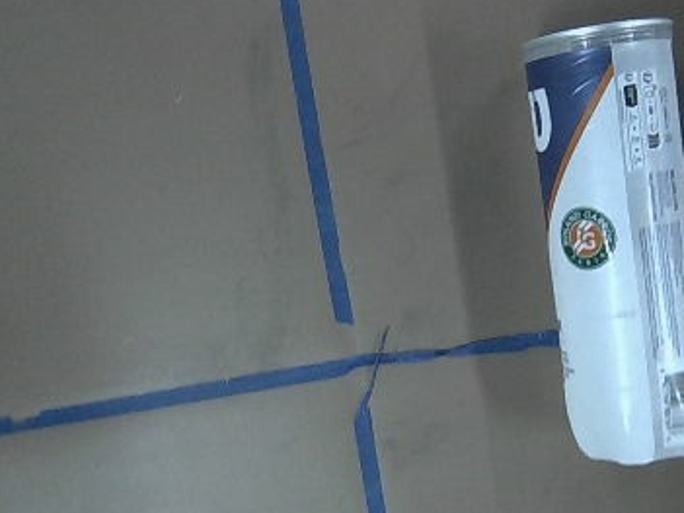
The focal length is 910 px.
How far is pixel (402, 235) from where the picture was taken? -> 501 millimeters.
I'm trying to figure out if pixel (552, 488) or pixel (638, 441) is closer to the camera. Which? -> Pixel (638, 441).
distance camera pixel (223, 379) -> 515 millimeters.
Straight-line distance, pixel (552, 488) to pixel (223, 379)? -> 197 millimeters.
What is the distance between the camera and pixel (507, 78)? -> 490 millimeters.
